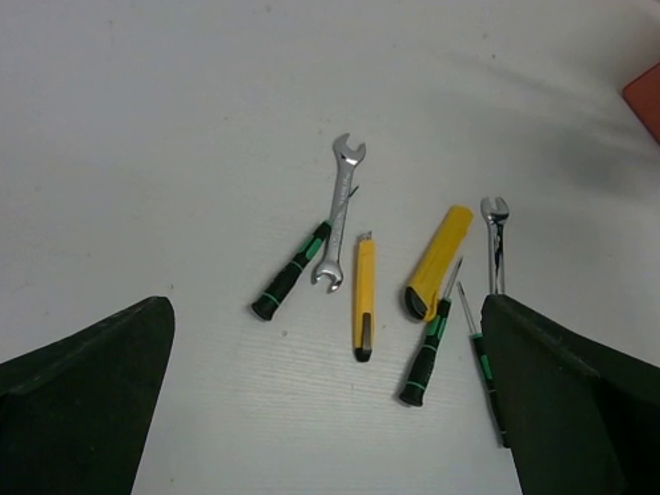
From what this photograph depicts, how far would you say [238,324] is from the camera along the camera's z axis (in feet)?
1.274

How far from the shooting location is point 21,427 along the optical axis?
0.084 metres

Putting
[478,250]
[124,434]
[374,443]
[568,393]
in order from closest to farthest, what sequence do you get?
[568,393] → [124,434] → [374,443] → [478,250]

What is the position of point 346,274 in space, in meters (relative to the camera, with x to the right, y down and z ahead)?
(0.014, 0.022, 0.428)

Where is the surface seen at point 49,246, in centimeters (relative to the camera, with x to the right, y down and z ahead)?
(-19.2, 0.0, 36.1)

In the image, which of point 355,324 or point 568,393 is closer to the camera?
point 568,393

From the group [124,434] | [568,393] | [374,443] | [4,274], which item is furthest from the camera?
[374,443]

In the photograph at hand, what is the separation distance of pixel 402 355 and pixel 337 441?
0.282ft

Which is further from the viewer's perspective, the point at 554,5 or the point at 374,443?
the point at 554,5

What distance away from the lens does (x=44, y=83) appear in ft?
1.287

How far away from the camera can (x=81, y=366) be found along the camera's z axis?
0.102 m

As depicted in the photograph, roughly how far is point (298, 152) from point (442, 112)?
164mm

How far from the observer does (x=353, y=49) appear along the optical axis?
501mm

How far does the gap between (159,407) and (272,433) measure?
0.081 metres

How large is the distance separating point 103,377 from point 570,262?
0.497 metres

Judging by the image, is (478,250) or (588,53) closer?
(478,250)

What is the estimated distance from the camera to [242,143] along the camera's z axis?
43.2 cm

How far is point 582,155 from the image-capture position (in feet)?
1.863

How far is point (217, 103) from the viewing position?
435 mm

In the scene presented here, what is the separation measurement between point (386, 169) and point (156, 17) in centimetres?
23.5

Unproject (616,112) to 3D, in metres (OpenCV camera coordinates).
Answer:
(0.346, -0.163, 0.611)

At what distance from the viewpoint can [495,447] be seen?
1.403ft

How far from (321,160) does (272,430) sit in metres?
0.224
